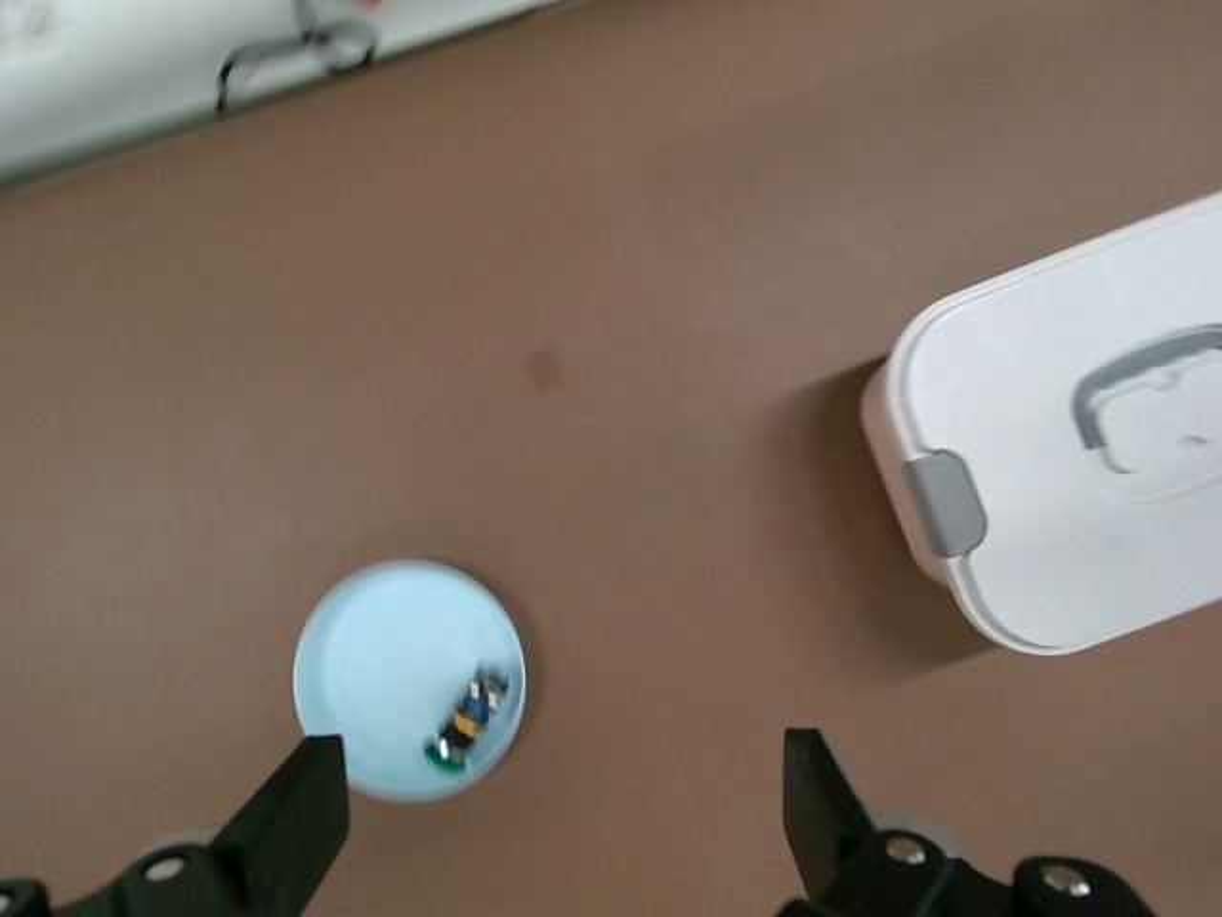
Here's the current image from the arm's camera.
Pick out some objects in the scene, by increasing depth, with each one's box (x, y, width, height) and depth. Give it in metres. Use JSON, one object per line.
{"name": "white plastic storage box", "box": [863, 195, 359, 458], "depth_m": 0.457}
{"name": "small toy figure", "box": [426, 667, 82, 103], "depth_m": 0.571}
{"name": "black eyeglasses", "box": [216, 0, 162, 113], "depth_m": 0.596}
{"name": "light blue plate", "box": [294, 560, 233, 242], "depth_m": 0.604}

